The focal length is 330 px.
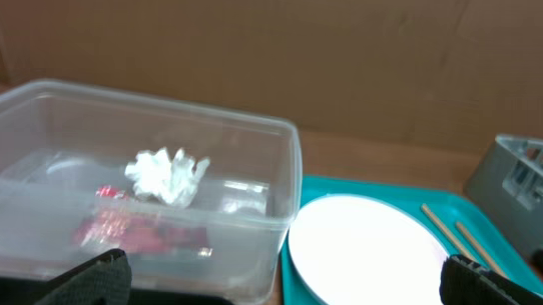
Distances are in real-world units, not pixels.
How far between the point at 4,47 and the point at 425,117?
0.784 meters

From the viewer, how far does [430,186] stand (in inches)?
20.99

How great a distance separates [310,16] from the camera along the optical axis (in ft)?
1.784

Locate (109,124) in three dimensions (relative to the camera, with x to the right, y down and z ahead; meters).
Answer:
(-0.200, -0.035, 0.413)

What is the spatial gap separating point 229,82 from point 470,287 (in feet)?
1.854

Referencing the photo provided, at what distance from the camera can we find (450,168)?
598 millimetres

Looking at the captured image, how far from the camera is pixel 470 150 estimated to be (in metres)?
0.663

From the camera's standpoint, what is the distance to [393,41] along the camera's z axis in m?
0.560

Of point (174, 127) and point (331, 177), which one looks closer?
point (174, 127)

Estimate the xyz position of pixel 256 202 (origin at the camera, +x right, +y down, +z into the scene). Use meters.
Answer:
(-0.018, 0.064, 0.417)

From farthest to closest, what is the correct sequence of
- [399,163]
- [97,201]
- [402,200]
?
[399,163] → [402,200] → [97,201]

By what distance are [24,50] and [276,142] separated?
0.508 metres

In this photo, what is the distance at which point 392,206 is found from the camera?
1.516 ft

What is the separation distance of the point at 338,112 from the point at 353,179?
0.165m

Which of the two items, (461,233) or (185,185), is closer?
(185,185)

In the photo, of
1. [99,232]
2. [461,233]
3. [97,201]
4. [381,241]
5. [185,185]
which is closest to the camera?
[97,201]

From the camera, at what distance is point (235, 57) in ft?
1.912

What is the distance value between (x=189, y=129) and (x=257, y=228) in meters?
0.204

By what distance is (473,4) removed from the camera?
0.527 meters

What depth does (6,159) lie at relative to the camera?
1.216 ft

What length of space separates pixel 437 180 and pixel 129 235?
0.493 metres

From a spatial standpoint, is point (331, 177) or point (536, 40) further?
point (536, 40)

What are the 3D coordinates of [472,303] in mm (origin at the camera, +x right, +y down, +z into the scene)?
(50, 38, 78)
